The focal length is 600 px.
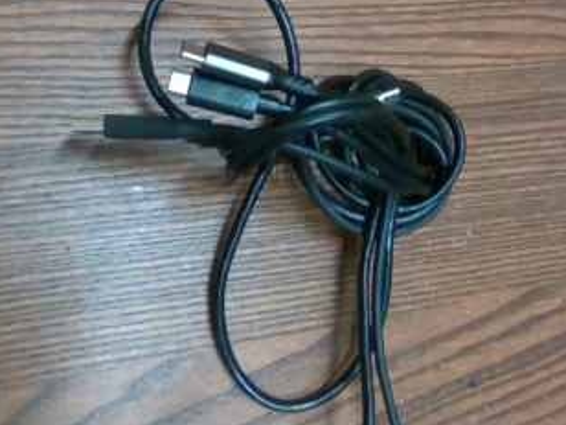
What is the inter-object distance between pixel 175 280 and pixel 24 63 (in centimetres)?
10.3

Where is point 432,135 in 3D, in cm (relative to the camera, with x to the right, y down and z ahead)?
(5.9, -3.0, 25.6)

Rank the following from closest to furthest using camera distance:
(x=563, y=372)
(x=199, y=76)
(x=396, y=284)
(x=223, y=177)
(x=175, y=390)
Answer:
(x=199, y=76), (x=175, y=390), (x=223, y=177), (x=396, y=284), (x=563, y=372)

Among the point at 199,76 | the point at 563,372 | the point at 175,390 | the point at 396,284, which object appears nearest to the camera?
the point at 199,76

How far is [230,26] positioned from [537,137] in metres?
0.16

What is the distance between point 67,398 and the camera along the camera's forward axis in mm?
211

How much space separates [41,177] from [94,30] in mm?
64

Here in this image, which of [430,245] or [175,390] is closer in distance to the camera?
[175,390]

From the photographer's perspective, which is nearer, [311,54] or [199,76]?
[199,76]

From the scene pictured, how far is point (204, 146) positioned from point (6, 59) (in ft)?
0.28

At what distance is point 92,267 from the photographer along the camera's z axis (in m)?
0.22

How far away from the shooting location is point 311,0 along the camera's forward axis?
0.912 ft

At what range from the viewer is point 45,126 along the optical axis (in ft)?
0.73

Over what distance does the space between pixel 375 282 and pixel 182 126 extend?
0.10 metres

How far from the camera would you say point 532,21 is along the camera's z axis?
1.064 feet

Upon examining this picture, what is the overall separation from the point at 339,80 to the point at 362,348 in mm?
112

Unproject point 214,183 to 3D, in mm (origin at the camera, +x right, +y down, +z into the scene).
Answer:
(-29, -12, 247)

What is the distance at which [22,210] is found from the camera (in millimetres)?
215

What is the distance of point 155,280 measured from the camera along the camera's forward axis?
231 mm

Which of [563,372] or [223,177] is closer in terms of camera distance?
[223,177]

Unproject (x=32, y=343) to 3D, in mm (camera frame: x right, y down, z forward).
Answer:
(-94, 49, 209)

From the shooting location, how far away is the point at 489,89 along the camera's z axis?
1.009ft

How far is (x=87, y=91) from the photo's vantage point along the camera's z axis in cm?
23.2
